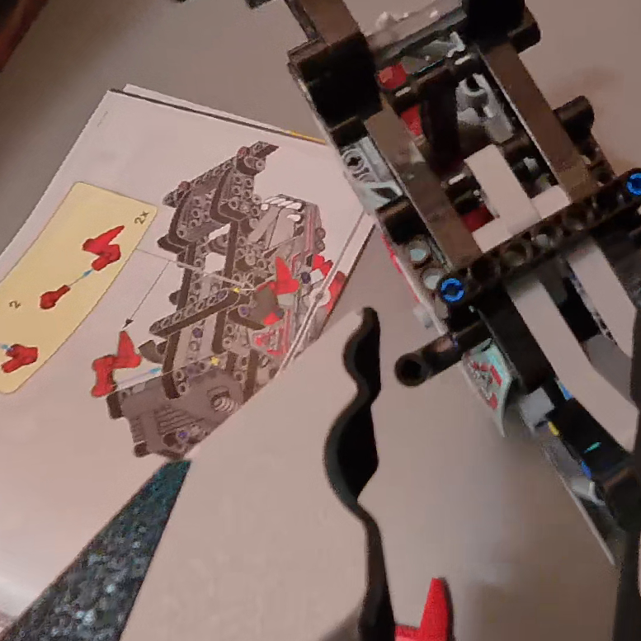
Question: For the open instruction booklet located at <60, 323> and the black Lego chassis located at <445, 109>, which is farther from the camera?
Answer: open instruction booklet

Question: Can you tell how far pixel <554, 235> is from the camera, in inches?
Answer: 5.5

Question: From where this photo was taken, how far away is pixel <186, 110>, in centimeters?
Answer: 30.0

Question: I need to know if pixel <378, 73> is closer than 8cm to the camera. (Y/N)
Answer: N

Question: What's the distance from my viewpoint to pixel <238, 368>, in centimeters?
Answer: 24.2

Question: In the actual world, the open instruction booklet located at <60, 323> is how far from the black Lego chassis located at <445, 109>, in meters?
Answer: 0.167

